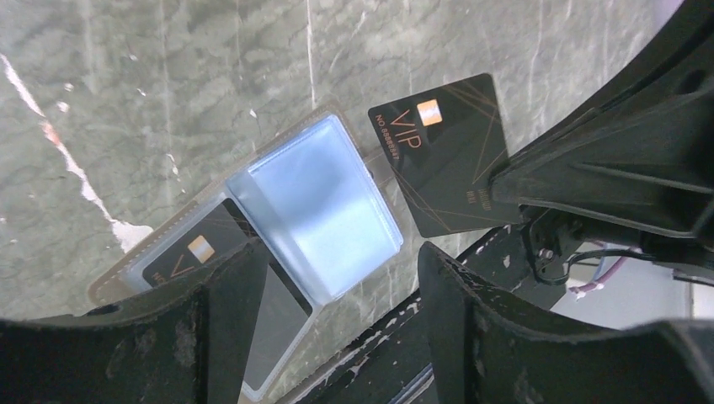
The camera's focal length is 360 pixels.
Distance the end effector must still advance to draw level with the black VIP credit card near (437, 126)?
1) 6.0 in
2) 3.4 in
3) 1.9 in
3) 1.9 in
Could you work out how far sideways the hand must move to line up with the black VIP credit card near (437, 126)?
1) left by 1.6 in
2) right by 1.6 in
2) right by 1.6 in
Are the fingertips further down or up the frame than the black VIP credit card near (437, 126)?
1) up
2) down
2) down
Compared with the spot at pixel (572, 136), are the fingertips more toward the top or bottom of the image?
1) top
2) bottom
2) bottom
